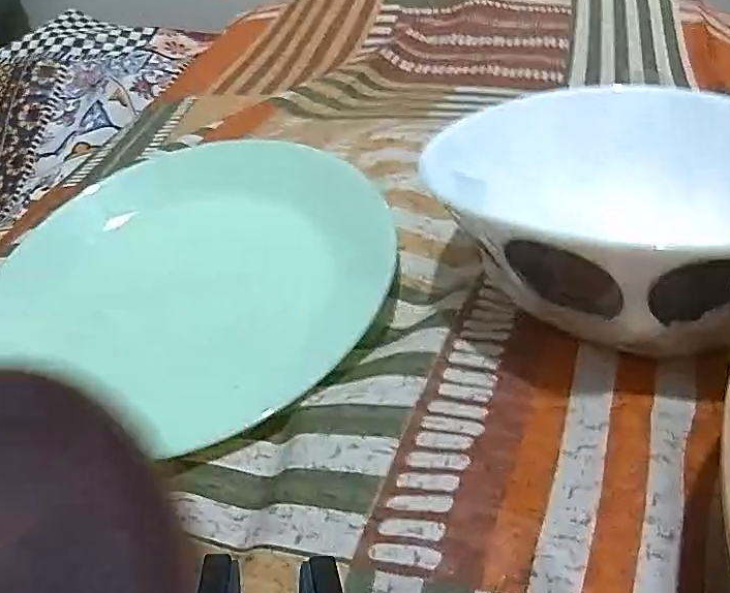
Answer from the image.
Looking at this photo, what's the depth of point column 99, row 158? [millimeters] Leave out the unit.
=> 541
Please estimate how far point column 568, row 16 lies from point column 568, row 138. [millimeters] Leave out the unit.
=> 398
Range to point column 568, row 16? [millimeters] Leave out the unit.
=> 558
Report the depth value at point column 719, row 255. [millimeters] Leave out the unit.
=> 134
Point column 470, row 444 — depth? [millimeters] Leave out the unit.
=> 164
